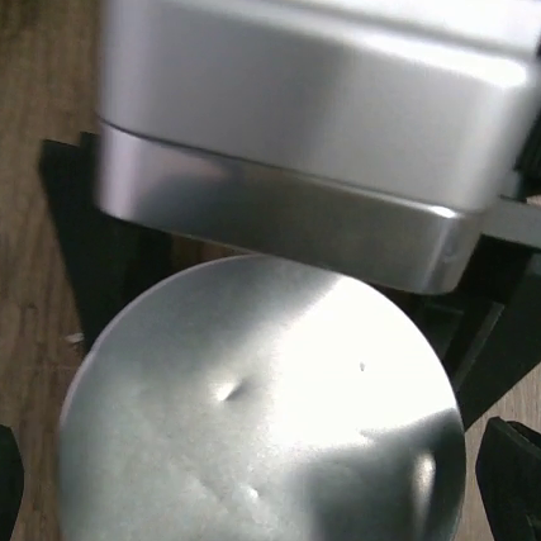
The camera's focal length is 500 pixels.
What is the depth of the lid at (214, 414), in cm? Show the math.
Real span ≈ 7.9 cm
Opposite edges: (61, 414), (459, 414)
Span in pixels = 459 - 61 = 398 px
Depth = focal length · real span / span in pixels = 500 · 7.9 / 398 = 9.9 cm
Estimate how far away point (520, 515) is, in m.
0.082
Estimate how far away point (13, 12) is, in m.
0.186
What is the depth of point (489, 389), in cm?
11.3
